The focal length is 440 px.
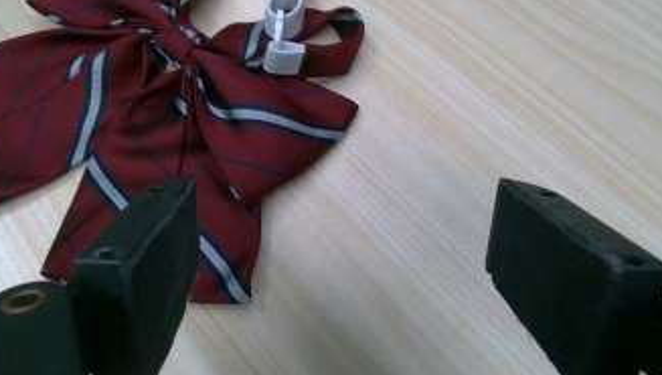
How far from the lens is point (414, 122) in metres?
0.17

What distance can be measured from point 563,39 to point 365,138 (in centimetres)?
9.9

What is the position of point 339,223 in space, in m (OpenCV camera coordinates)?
(0.002, 0.012, 0.149)

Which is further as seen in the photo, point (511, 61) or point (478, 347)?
point (511, 61)

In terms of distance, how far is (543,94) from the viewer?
0.18m

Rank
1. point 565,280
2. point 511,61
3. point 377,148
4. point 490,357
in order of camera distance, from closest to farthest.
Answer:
point 565,280
point 490,357
point 377,148
point 511,61

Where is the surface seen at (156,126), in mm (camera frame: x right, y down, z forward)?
(-60, -21, 148)

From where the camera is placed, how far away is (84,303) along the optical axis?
6.2cm

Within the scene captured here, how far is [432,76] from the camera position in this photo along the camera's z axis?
175mm

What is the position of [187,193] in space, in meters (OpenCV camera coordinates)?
(-0.029, 0.001, 0.085)

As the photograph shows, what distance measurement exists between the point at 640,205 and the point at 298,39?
0.14m

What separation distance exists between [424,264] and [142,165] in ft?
0.33

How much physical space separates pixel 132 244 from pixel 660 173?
18.3 centimetres

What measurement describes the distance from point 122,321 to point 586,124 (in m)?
0.17

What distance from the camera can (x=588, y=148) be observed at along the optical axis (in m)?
0.17

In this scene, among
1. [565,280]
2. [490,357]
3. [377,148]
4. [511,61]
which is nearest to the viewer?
[565,280]

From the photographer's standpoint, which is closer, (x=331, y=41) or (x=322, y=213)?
(x=322, y=213)

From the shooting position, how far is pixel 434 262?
0.15 metres

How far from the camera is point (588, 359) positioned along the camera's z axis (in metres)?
0.07

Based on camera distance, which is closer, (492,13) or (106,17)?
(106,17)

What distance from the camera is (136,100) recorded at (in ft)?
0.49

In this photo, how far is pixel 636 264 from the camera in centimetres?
6.6

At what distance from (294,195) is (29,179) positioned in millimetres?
90
